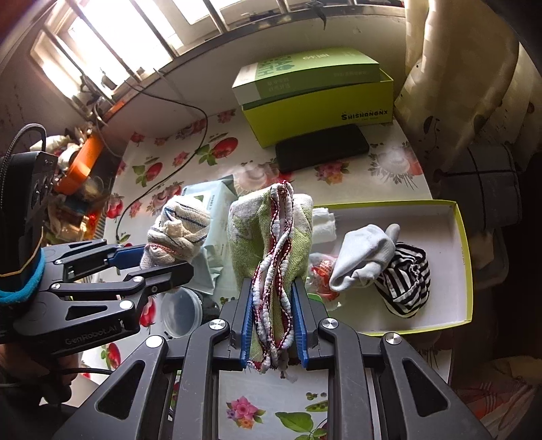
Input: I need to know: is point (x=362, y=278) nearer the camera than the white folded cloth at (x=324, y=223) is?
Output: Yes.
Input: Camera-to-point (x=147, y=138) range? Roughly is fine. Say it as you would aloud.
Output: Twenty-two inches.
Input: Please compute the straight-line distance between the white sock at (x=362, y=254) and the roll at (x=176, y=230). Roughly is fine. Say it as you would aloud.
Output: Seven inches.
